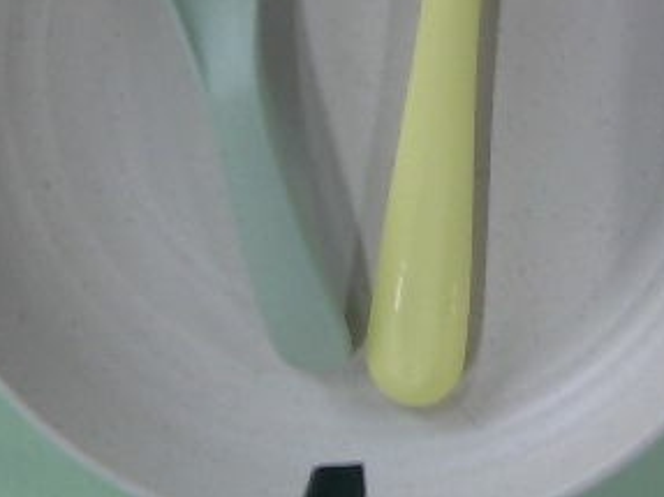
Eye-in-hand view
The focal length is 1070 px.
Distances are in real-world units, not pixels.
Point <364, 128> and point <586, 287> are 6.2 centimetres apart.
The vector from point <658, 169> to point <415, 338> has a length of 6.6 centimetres.
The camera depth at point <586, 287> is 24.1 centimetres.
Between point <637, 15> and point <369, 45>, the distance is 6.1 centimetres.
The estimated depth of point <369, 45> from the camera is 24.3 centimetres.
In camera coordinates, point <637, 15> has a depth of 22.8 centimetres.
